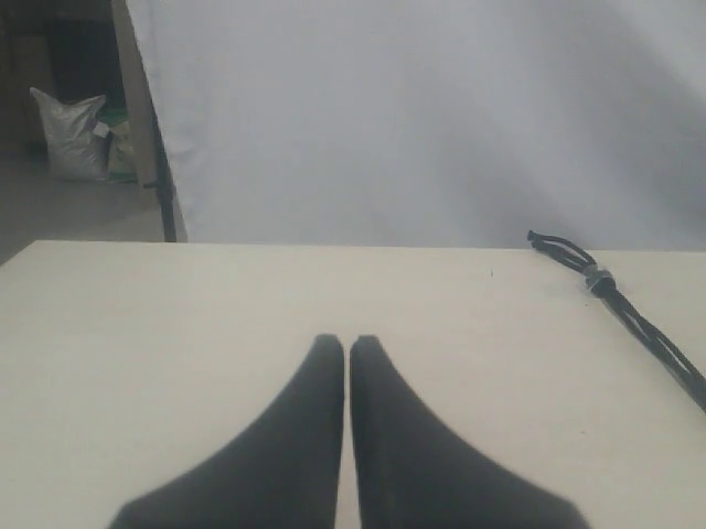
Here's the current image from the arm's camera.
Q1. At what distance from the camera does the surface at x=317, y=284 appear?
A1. approximately 603 mm

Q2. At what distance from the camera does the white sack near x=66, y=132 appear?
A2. approximately 2405 mm

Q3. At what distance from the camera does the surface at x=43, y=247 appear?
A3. approximately 668 mm

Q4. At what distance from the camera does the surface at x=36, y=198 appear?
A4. approximately 2341 mm

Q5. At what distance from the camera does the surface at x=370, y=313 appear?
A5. approximately 549 mm

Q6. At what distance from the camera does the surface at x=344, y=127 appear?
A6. approximately 794 mm

